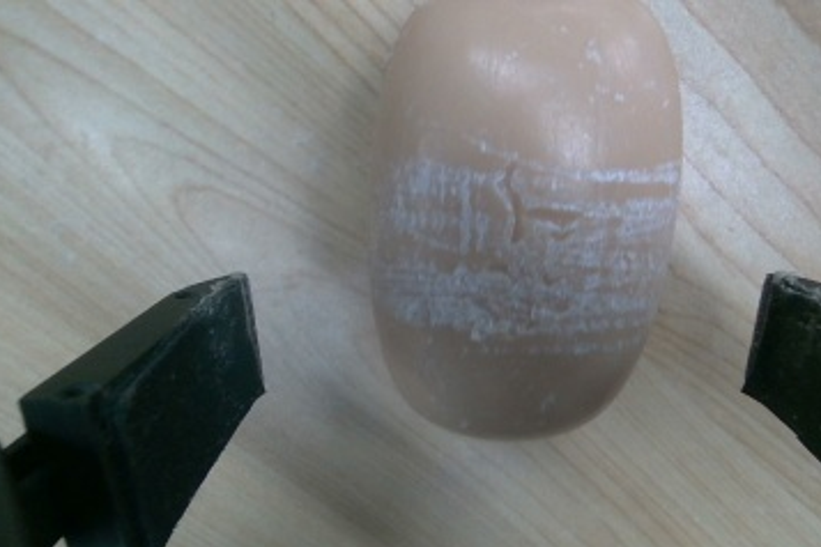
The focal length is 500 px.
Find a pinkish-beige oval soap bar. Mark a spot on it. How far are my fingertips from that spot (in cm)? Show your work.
Where the fingertips would meet: pixel (514, 304), depth ≈ 11.2 cm
Pinkish-beige oval soap bar: pixel (532, 127), depth ≈ 6.8 cm
Ahead = object depth - fingertip depth = 6.8 - 11.2 = -4.4 cm
Right of the fingertips ≈ -0.1 cm
Down from the fingertips ≈ -2.7 cm
Total distance = √(ahead² + right² + down²) = √((-4.4)² + (-0.1)² + (-2.7)²) = 5.2 cm
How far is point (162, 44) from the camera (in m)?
0.097
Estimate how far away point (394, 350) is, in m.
0.085
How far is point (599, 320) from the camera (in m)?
0.077
